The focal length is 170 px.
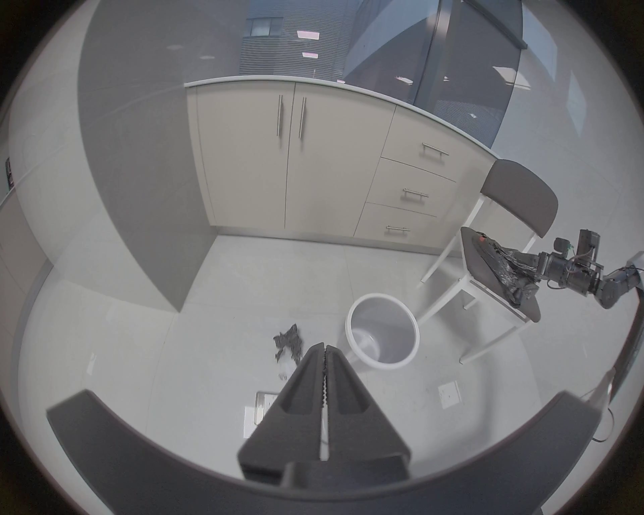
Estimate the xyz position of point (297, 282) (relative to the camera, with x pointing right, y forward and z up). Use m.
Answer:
(-0.116, 0.819, -0.115)

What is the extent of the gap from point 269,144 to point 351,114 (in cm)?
33.2

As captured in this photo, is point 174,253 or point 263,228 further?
point 263,228

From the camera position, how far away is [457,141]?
55.6 centimetres

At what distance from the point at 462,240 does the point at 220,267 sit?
109.7cm

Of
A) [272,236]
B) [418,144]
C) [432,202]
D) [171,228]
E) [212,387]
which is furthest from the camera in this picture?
[272,236]

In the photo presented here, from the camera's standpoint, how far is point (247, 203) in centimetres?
76.5

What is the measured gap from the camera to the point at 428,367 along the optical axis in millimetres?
600

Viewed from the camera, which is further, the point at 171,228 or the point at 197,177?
the point at 197,177

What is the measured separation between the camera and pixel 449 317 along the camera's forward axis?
31.45 inches

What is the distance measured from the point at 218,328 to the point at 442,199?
1214mm

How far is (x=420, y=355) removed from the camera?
2.096ft

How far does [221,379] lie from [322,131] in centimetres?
96.7

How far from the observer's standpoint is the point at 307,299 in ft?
2.512

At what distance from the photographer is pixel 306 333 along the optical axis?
2.147 feet

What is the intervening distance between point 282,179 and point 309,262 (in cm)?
43.5

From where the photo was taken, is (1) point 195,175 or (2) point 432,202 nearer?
(1) point 195,175

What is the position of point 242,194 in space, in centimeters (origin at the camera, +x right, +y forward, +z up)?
(-36.1, 73.1, 29.3)

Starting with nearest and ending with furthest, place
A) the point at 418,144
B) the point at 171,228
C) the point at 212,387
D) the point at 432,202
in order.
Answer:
the point at 212,387 → the point at 171,228 → the point at 418,144 → the point at 432,202

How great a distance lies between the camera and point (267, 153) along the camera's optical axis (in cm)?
61.0

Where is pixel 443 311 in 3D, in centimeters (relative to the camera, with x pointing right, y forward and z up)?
(68.1, 82.4, -29.6)

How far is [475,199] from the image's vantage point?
76.8 cm

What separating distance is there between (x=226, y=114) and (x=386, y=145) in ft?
2.080
